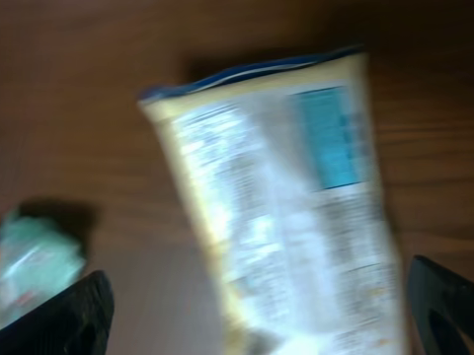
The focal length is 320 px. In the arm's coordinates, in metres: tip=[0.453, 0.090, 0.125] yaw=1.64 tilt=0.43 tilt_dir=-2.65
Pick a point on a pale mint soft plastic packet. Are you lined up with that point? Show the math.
Pale mint soft plastic packet: at (39, 257)
Spot straight below the gripper: (283, 227)
Offset right in the image ≈ -0.178 m
Offset up in the image ≈ -0.031 m
Image right, in the arm's axes = (cos(yaw), sin(yaw)) = (cos(1.64), sin(1.64)) = (-0.069, 0.998)
Image up, in the arm's axes = (-sin(yaw), cos(yaw)) = (-0.998, -0.069)
Move = offset right × image right + offset up × image up = -0.178 × (-0.069, 0.998) + (-0.031) × (-0.998, -0.069) = (0.043, -0.176) m
Goal = tip + move = (0.453, 0.090) + (0.043, -0.176) = (0.496, -0.086) m
Length of the move = √(0.043² + (-0.176)²) = 0.181 m
Lined up (within 0.02 m)? 0.181 ≥ 0.02, so no
